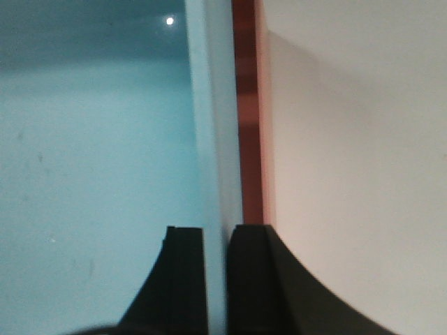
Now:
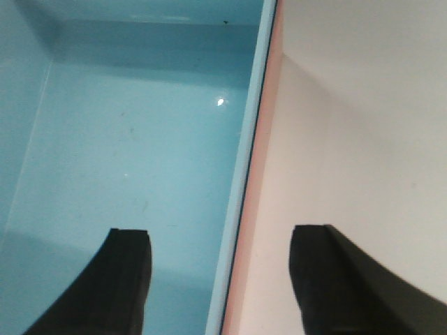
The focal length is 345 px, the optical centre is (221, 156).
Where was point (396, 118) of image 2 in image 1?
[423, 80]
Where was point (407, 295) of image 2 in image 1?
on the gripper
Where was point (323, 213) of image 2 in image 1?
[358, 200]
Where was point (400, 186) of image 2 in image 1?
[438, 157]
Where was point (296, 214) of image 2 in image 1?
[328, 205]
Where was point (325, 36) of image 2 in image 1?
out of view
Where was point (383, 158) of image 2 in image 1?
[415, 129]
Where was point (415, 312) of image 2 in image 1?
on the gripper
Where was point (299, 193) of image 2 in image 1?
[327, 182]
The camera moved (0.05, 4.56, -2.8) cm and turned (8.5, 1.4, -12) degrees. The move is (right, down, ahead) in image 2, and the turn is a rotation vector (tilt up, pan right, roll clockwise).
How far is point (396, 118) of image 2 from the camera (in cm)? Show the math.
Same point in image 1: (423, 80)
Lens distortion: small
Corrected for the turn = (423, 80) rotated by (-8.5, -1.4, 12) degrees = (415, 174)
Parallax in y = 174 - 118 = 56 px
Pixels from centre = 174 - 156 = 18 px
Depth = (focal length * move down - pixels from centre * move ahead) / parallax = (345 * 4.56 - 18 * (-2.8)) / 56 = (1573.2 - (-50.4)) / 56 = 1623.6 / 56 = 29.0 cm
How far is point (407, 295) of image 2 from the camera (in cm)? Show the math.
Same point in image 1: it moves with the camera, so can't triangulate
Depth by eye: about 7.4 cm
